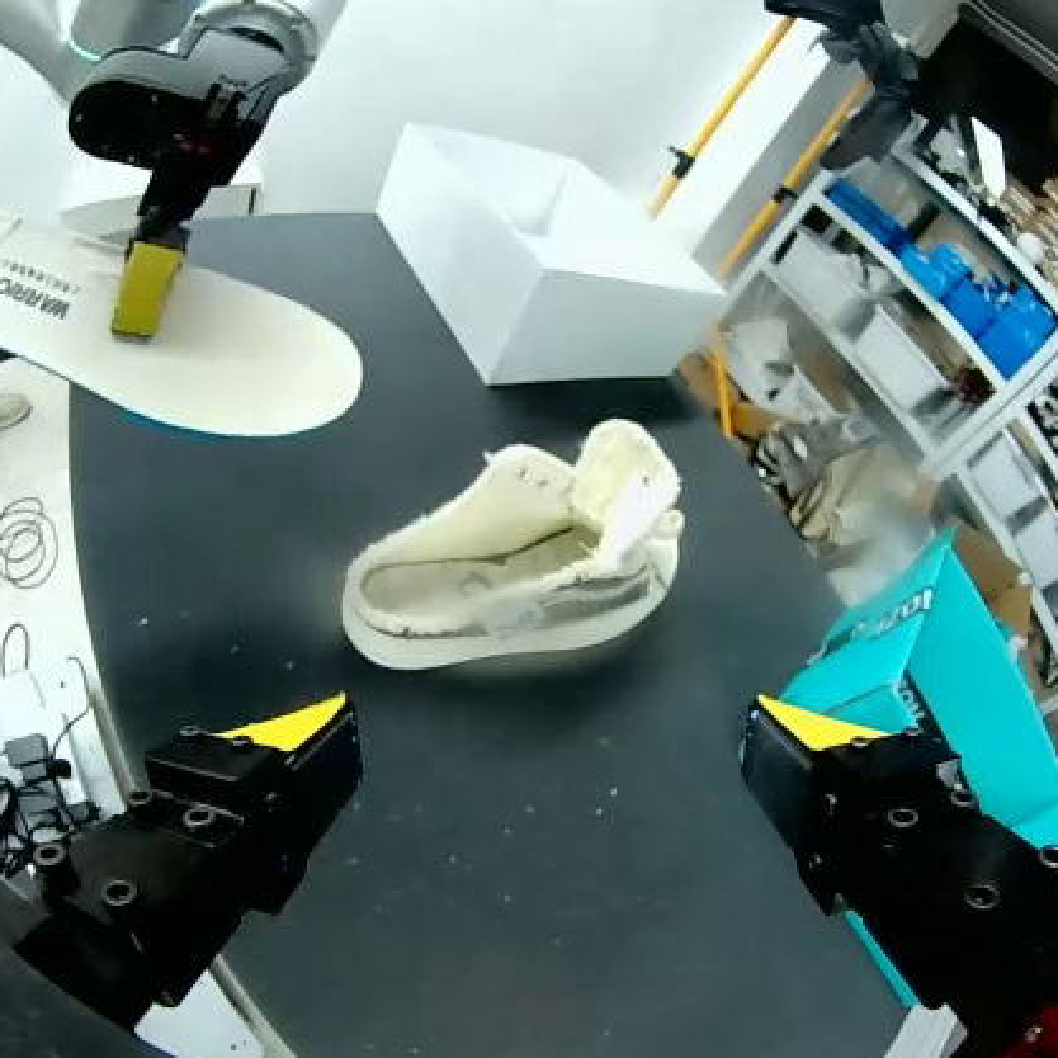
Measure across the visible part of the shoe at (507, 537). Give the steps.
True size ~ 13.6 cm
Edges: (487, 456), (535, 651)
Apparent size = sqrt((535 - 487)**2 + (651 - 456)**2) = 201 px
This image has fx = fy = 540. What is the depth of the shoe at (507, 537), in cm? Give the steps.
Depth = focal length * true size / apparent size = 540 * 13.6 / 201 = 36.5 cm
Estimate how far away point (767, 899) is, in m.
0.32
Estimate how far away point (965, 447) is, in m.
1.63
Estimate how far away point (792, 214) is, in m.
1.91
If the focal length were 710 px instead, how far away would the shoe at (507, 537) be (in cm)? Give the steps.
Depth = focal length * true size / apparent size = 710 * 13.6 / 201 = 48.0 cm
